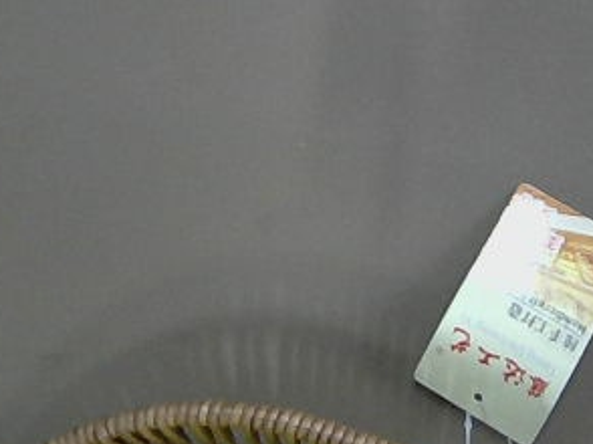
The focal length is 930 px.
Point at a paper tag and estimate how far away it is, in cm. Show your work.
Pixel: (513, 334)
Edges: (470, 411), (581, 216)
Apparent size = sqrt((581 - 470)**2 + (411 - 216)**2) = 224 px
True size ~ 7.0 cm
Distance = focal length * true size / apparent size = 930 * 7.0 / 224 = 29.1 cm
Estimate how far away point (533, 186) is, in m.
0.30
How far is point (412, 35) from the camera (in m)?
0.32
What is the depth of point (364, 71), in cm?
31.7
